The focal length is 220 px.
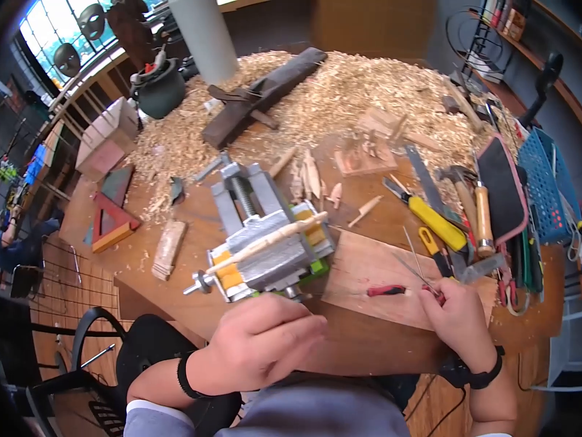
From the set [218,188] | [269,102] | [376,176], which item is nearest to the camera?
[218,188]

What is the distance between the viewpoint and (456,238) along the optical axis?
305 millimetres

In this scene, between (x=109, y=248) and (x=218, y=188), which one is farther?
(x=109, y=248)

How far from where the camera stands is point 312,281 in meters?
0.343

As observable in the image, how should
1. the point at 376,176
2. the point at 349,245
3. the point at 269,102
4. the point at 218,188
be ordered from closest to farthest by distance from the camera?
the point at 218,188 < the point at 349,245 < the point at 376,176 < the point at 269,102

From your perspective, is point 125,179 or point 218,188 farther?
point 125,179

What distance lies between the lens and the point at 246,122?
0.454 m

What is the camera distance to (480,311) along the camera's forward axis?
192 millimetres

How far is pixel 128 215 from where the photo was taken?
42.3cm

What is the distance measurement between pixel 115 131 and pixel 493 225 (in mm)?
881

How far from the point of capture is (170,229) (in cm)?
39.2

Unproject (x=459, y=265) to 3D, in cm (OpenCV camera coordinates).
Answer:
(28.2, 7.9, 29.4)

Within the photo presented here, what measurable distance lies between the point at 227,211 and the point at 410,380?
0.559m

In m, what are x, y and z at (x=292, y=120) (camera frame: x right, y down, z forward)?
(0.003, -0.212, 0.455)

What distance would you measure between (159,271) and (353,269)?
0.349m

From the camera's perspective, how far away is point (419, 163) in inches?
15.15

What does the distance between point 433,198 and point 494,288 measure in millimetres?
217

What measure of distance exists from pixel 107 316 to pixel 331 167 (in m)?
0.906

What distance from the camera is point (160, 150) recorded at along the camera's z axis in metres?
0.500

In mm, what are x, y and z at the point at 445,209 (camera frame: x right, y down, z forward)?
(280, -16, 338)

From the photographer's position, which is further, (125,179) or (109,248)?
(125,179)

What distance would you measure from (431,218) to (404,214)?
5.0cm

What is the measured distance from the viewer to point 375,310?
0.299 metres
